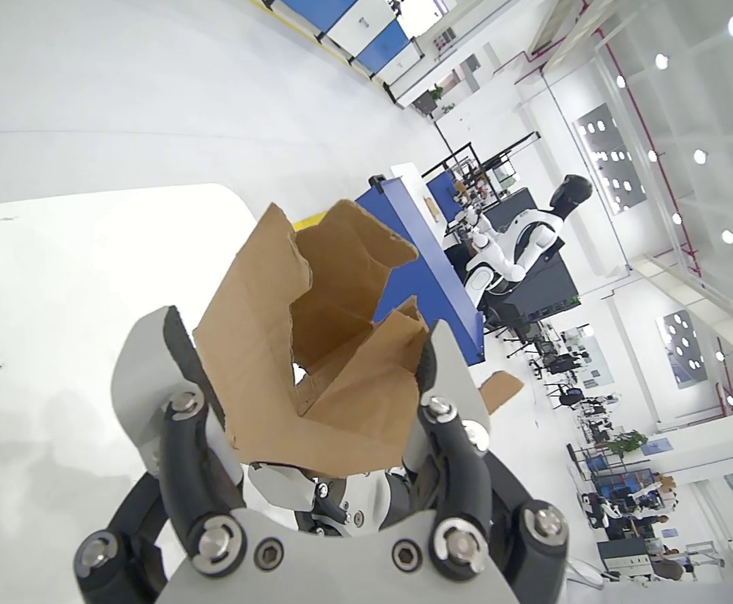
Query: distance camera the spot at pixel (x=179, y=115)
I need it in cm.
Result: 163
Query: Please tell me the depth of the spot at pixel (x=509, y=420) as seen from the camera. I need it in cm.
Result: 429
Query: Can you tell how far the spot at pixel (x=129, y=525) is from the camera in cm?
Result: 7
Query: Find the real distance, not the image one, between the spot at pixel (x=47, y=485) and the spot at pixel (x=129, y=525). I need it in cm.
Result: 26
Query: Find the depth of the spot at pixel (x=116, y=590). I need it in cm.
Result: 5
Query: Can you tell how far the spot at pixel (x=555, y=83) is from the camera in cm?
Result: 681
Query: Tell me how far into the scene the spot at pixel (x=666, y=295) sits, measured from the camera. I need it in cm.
Result: 644
Query: how far is the spot at pixel (x=555, y=83) from the spot at pixel (x=179, y=115) in real life
I need it in cm.
Result: 777
